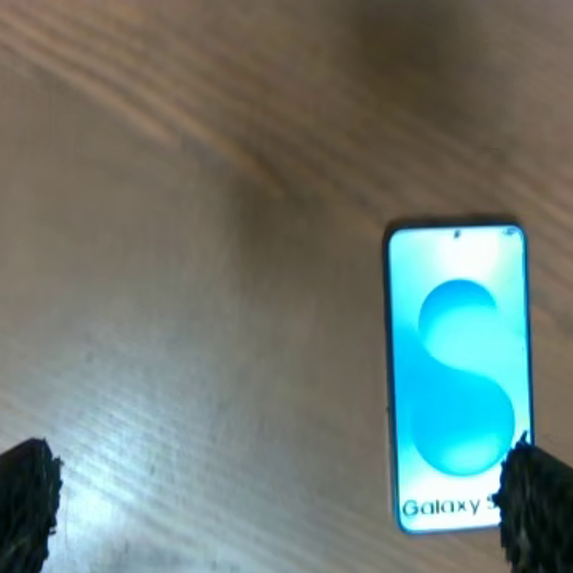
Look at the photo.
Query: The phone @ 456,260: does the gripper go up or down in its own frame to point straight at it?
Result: Down
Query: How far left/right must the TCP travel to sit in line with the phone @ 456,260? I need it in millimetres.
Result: Right: 88mm
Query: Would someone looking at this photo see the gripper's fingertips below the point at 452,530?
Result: No
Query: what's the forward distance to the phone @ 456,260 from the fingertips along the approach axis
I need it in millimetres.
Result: About 172mm
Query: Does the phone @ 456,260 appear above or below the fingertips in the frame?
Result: Above
